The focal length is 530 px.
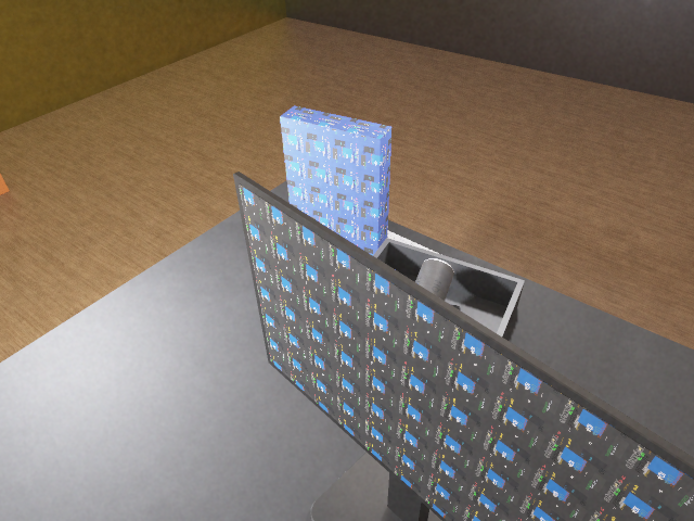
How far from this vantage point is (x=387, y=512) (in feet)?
2.480

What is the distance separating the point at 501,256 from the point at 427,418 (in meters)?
2.006

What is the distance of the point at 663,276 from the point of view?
2.302 meters

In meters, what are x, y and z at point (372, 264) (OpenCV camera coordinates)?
(0.023, 0.003, 0.475)

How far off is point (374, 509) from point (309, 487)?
105 mm

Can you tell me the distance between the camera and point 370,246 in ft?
3.808

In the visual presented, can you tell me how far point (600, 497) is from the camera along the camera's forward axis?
39.7cm

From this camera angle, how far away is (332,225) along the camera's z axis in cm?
117.4

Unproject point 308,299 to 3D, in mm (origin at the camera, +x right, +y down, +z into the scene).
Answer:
(-44, 44, 604)

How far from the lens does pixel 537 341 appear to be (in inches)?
39.44

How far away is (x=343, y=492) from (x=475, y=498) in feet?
0.966

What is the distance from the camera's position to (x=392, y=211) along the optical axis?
2718 millimetres

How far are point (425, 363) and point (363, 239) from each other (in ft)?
2.246

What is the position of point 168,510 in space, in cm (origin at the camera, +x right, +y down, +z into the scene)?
(-26.0, 36.5, 77.9)

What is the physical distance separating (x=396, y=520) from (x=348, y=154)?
0.650m

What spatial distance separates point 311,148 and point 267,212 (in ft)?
1.715

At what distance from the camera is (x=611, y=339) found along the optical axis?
3.284ft

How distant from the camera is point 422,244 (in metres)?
1.231

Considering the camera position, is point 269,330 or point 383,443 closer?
point 383,443
